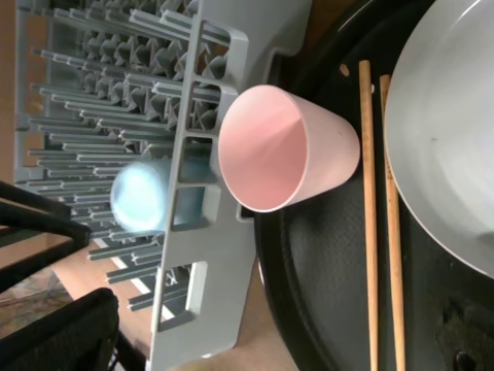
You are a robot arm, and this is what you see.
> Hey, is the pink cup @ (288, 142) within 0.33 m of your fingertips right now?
yes
